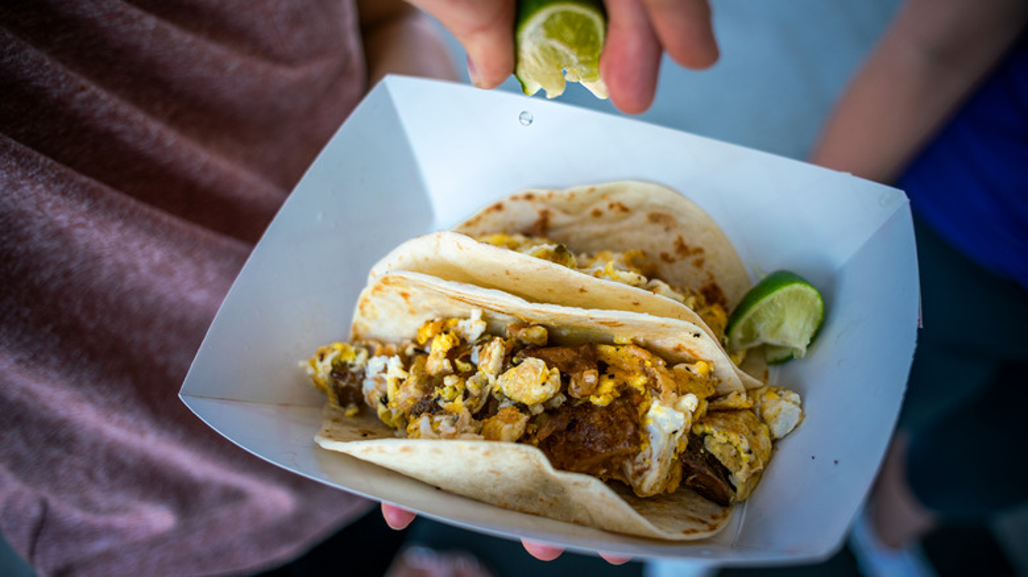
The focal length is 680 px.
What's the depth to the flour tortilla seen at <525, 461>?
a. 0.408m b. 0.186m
b.
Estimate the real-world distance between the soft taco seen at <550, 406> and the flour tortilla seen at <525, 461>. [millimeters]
29mm
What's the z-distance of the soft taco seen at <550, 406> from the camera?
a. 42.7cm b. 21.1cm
b.
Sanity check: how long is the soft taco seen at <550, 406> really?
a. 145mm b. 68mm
a.
